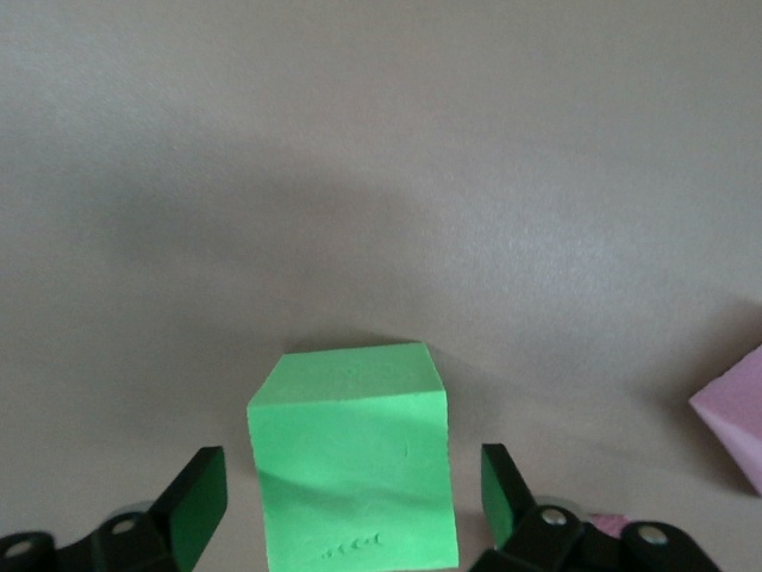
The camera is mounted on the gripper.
[request] Drawing a vertical divider line midway between the green block at 348,423 and the pink block at 729,404, which side of it is the green block at 348,423 on, left or right?
Options: left | right
[reply] left
[request] If this photo were turned upside down, would the green block at 348,423 show up to the right or left of the pink block at 729,404?
Options: left | right
[reply] right
